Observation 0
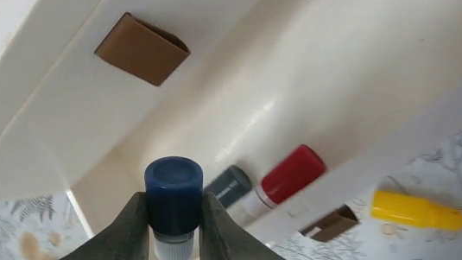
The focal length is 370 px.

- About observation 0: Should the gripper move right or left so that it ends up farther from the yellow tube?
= left
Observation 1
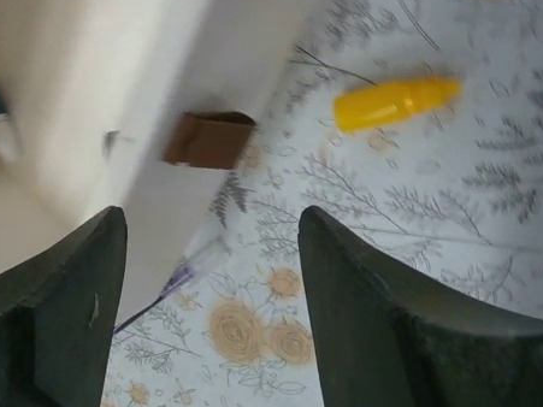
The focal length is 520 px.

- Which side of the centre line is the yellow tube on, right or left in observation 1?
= right
